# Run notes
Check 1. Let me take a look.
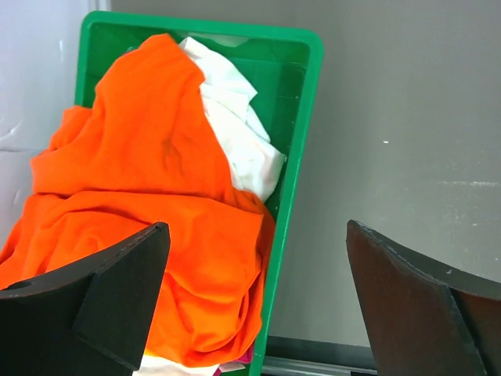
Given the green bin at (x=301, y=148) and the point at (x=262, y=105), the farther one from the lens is the point at (x=262, y=105).
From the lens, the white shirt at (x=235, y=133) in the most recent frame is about 32 cm away.
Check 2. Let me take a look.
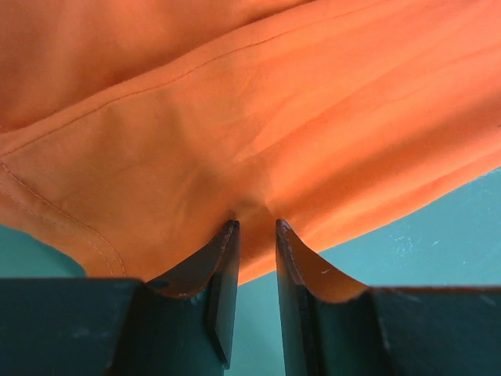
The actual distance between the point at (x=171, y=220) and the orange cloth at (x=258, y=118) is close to 6 cm.
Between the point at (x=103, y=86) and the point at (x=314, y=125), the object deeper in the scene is the point at (x=314, y=125).
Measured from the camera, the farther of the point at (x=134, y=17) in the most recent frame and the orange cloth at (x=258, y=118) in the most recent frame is the orange cloth at (x=258, y=118) in the most recent frame.
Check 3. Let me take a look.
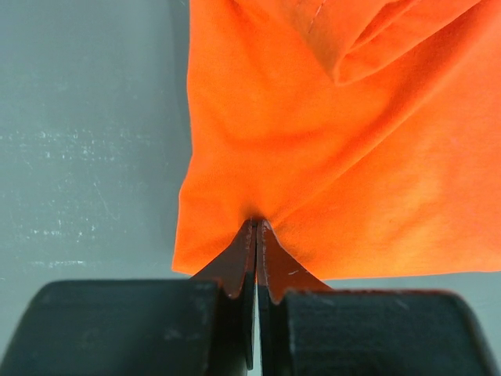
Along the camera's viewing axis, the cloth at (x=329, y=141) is 14 cm out.
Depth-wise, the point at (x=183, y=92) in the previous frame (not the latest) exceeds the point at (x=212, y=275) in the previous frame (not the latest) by 3 cm.
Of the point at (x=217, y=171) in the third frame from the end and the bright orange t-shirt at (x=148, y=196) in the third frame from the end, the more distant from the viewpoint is the point at (x=217, y=171) in the third frame from the end.
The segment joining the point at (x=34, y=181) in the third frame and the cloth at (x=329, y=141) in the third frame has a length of 14 cm.
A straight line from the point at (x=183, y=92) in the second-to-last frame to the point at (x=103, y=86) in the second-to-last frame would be 3 cm long.
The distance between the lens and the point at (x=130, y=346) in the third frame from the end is 10 cm.
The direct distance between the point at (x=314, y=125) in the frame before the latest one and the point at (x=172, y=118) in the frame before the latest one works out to 6 cm.
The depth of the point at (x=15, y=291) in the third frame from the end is 7 cm.
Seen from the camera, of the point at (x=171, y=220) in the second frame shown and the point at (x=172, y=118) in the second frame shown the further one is the point at (x=171, y=220) in the second frame shown.
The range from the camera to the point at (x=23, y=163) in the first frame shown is 34 cm.
